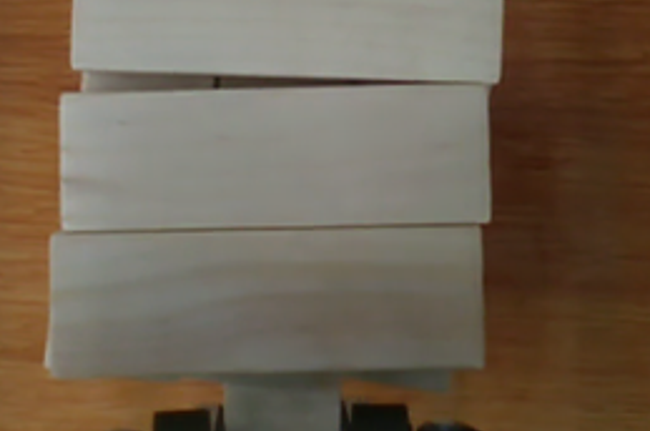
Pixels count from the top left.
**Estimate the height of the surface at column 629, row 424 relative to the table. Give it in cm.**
It's 0.0 centimetres up.

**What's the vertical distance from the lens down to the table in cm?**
The camera is at 29.7 centimetres.

